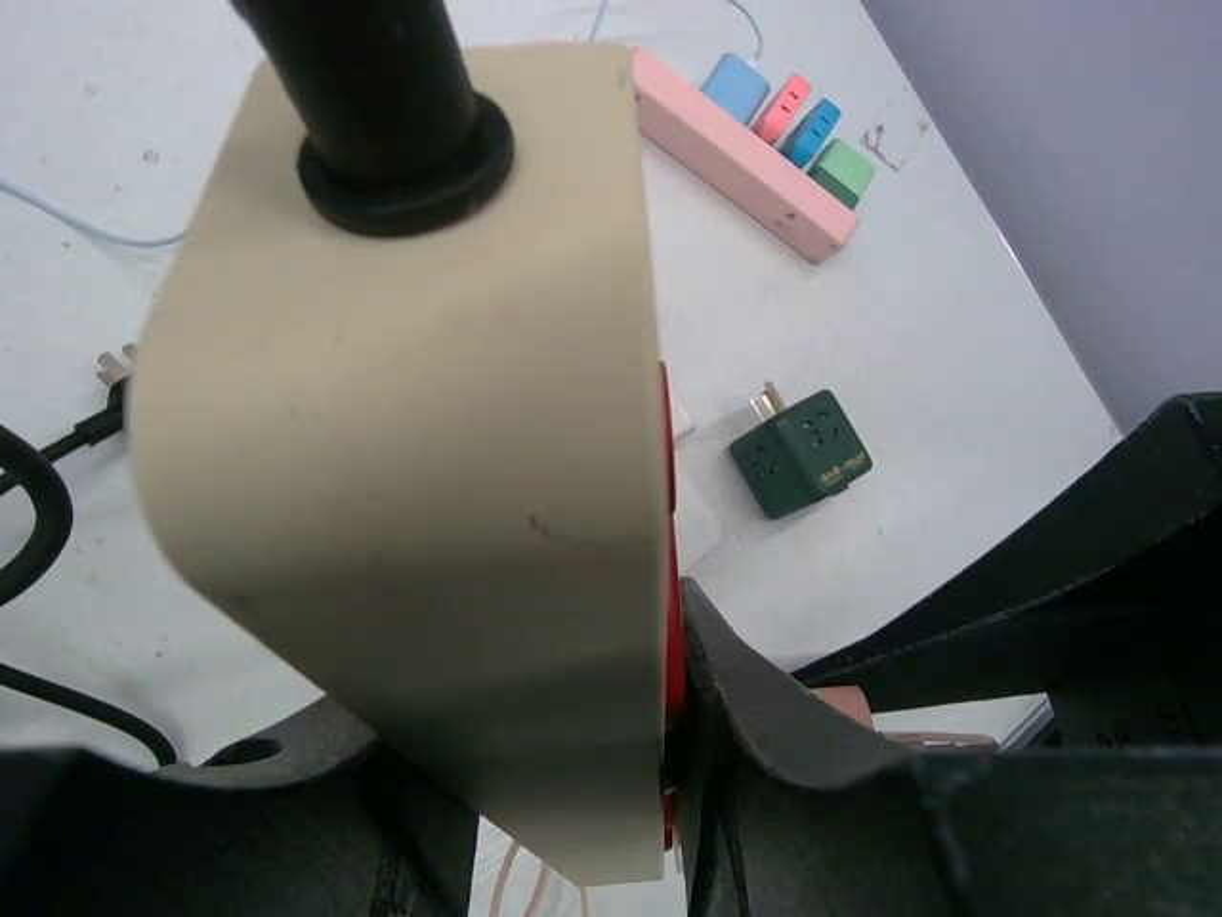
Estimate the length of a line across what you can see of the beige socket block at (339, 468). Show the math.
True size: about 3.4 cm
Endpoints: (137, 472), (666, 464)
Size in pixels = sqrt((666 - 137)^2 + (472 - 464)^2) = 529 px
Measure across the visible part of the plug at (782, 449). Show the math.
True size: about 7.3 cm
Endpoints: (740, 474), (845, 414)
Size in pixels = sqrt((845 - 740)^2 + (474 - 414)^2) = 121 px
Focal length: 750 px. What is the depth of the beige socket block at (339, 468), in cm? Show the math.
Distance = focal length * true size / size in pixels = 750 * 3.4 / 529 = 4.8 cm
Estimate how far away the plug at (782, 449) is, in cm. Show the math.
Distance = focal length * true size / size in pixels = 750 * 7.3 / 121 = 45.2 cm
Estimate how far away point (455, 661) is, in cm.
6.2
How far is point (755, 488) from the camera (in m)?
0.472
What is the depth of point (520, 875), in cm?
35.9
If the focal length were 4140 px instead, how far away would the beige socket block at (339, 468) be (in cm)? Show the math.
Distance = focal length * true size / size in pixels = 4140 * 3.4 / 529 = 26.6 cm
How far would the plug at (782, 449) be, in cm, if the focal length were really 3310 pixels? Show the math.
Distance = focal length * true size / size in pixels = 3310 * 7.3 / 121 = 199.7 cm
